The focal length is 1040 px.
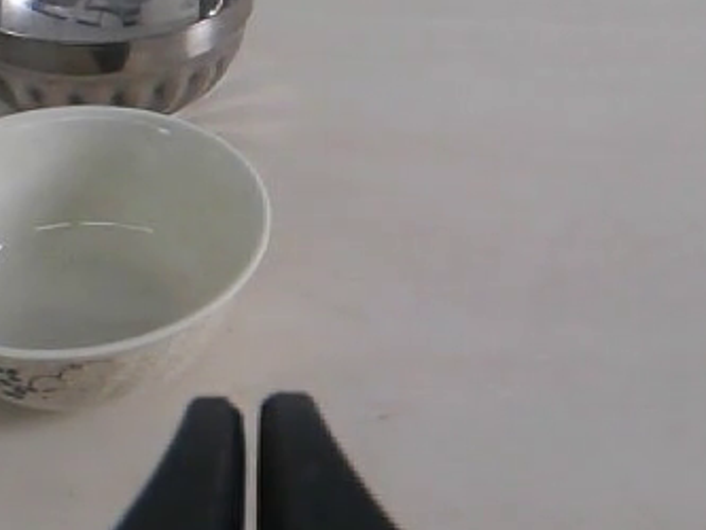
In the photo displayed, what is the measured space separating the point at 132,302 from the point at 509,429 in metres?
0.14

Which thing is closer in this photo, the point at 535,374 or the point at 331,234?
the point at 535,374

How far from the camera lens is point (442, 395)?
361 millimetres

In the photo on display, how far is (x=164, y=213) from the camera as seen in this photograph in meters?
0.38

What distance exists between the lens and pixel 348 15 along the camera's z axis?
56.5 centimetres

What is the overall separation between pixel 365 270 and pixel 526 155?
11.2 cm

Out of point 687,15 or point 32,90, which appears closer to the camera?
point 32,90

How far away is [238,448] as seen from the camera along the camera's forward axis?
0.341 ft

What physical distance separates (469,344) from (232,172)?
0.344ft

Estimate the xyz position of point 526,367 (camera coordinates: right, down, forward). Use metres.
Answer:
(0.060, 0.035, 0.374)

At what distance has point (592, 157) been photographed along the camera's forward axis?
0.48 meters

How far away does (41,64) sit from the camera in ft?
1.28

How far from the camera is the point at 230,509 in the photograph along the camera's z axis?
0.09 meters

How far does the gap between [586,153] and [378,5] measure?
162mm

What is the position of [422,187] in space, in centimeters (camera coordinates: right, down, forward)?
(3.0, -3.3, 44.9)

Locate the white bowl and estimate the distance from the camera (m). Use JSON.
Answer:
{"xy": [68, 249], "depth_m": 0.385}

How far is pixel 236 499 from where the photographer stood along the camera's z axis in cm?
9.5

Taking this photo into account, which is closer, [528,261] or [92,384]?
[92,384]
